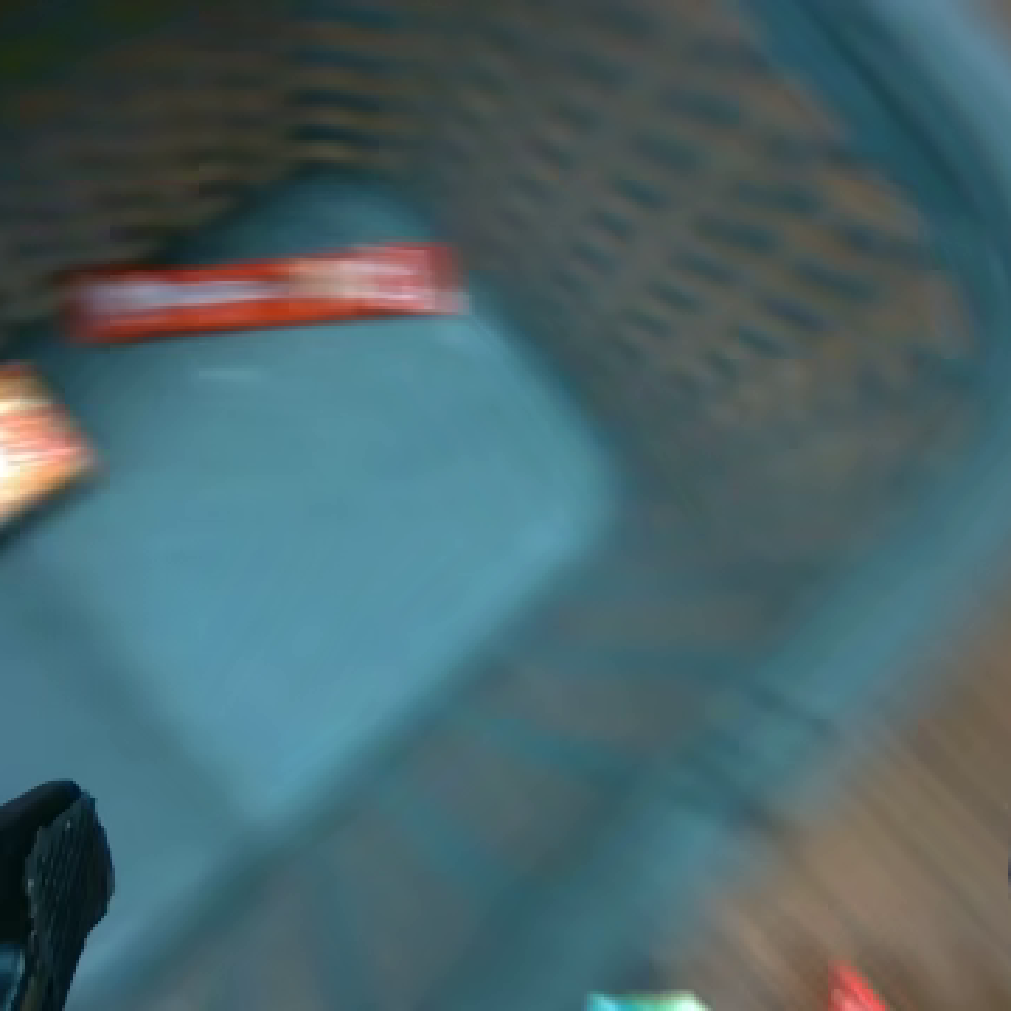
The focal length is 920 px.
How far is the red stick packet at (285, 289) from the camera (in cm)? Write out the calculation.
Actual span ~ 16.7 cm
Edges: (68, 309), (457, 274)
Apparent span = sqrt((457 - 68)**2 + (309 - 274)**2) = 391 px
Distance from the camera = focal length * actual span / apparent span = 920 * 16.7 / 391 = 39.3 cm
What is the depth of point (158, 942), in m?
0.353
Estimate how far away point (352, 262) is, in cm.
41.2
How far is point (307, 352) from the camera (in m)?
0.411
